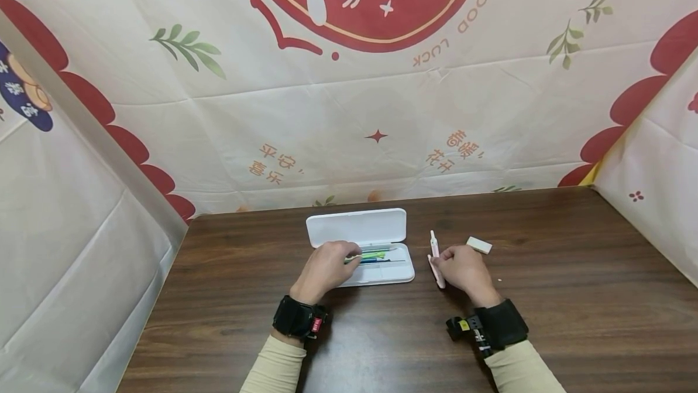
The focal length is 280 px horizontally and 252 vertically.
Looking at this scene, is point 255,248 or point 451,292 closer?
point 451,292

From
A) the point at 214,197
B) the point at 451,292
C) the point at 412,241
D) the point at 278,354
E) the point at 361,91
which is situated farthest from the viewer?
the point at 214,197

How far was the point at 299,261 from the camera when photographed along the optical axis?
1.964 feet

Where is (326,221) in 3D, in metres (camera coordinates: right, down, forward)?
(-0.047, 0.056, 0.561)

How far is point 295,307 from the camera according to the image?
0.410m

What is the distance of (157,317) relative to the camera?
0.521 m

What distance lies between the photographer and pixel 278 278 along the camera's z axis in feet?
1.875

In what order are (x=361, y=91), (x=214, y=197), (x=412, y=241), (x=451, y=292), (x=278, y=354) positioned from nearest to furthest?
(x=278, y=354)
(x=361, y=91)
(x=451, y=292)
(x=412, y=241)
(x=214, y=197)

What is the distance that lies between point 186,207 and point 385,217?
0.518 m

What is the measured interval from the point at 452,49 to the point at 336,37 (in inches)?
6.94

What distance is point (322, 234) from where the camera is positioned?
1.904ft

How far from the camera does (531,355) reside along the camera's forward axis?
369 mm

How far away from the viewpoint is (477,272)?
44.6cm

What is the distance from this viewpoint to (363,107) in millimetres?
494

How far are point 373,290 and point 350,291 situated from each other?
43 millimetres

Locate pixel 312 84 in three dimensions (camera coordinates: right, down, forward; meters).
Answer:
(-0.059, -0.202, 0.451)

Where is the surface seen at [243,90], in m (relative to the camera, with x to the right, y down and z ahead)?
(-0.172, -0.191, 0.443)

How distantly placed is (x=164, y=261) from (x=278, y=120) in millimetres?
471

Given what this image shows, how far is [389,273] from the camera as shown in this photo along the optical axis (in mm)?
555

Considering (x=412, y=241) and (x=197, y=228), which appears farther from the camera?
(x=197, y=228)

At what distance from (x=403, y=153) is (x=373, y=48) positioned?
236 mm

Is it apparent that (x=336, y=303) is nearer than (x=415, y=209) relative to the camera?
Yes

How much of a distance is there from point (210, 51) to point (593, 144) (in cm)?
75.8
